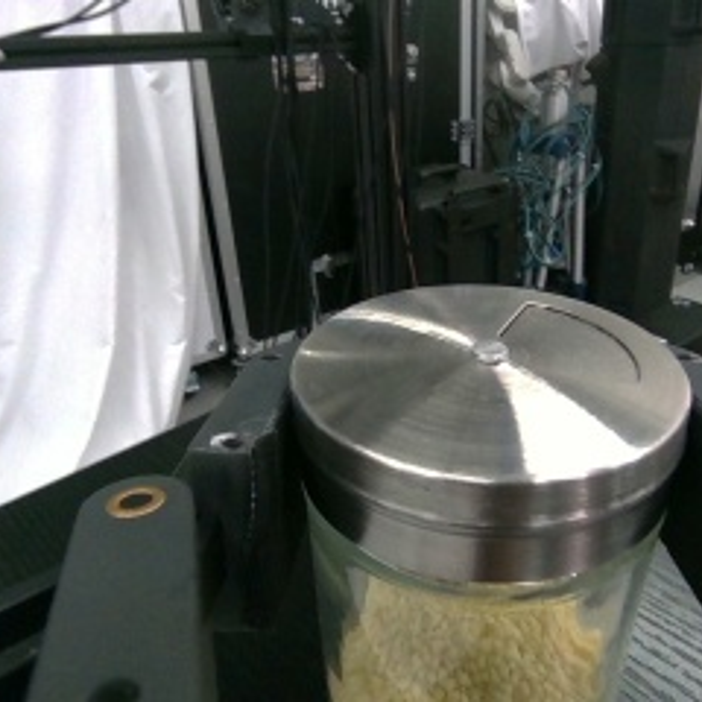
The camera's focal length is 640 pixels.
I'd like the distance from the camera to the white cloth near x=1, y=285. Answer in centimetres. Roughly 145.0 centimetres from the viewpoint.
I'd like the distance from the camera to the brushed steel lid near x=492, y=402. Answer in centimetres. Roughly 7.7 centimetres from the viewpoint.
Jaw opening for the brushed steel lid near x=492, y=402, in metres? About 0.045 metres, judging by the image.
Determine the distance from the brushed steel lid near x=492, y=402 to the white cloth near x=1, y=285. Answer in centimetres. ~167.7 centimetres
